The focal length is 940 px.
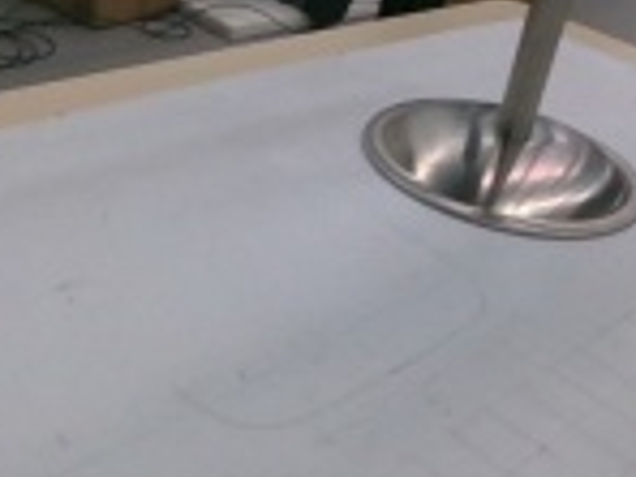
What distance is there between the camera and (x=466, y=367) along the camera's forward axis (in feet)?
1.128

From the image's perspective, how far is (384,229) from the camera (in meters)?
0.421

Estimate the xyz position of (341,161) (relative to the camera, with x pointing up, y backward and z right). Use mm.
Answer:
(39, -474, 12)

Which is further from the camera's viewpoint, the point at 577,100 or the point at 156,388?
the point at 577,100

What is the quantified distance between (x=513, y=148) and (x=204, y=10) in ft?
7.003

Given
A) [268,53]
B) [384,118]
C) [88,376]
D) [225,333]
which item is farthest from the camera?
[268,53]

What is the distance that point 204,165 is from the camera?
448 mm

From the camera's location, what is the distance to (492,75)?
2.036 ft

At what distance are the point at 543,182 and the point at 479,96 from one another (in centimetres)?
12.5

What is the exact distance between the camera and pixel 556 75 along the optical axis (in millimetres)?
641

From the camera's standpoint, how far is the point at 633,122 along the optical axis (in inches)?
22.97

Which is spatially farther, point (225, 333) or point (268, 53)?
point (268, 53)

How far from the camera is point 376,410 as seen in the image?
1.036 ft

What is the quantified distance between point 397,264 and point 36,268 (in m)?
0.148

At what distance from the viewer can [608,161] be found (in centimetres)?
50.8

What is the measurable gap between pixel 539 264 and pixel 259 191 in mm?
131

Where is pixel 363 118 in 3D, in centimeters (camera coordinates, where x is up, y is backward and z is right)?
(6.7, -52.7, 2.5)

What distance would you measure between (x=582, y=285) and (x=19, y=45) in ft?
6.637

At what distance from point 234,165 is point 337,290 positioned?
107mm

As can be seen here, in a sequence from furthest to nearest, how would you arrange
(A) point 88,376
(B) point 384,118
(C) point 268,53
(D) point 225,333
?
(C) point 268,53 → (B) point 384,118 → (D) point 225,333 → (A) point 88,376

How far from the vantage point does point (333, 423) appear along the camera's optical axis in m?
0.307

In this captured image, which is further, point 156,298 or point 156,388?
point 156,298

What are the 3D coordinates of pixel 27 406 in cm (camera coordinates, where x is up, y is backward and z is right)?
(-5.3, -29.2, -9.2)
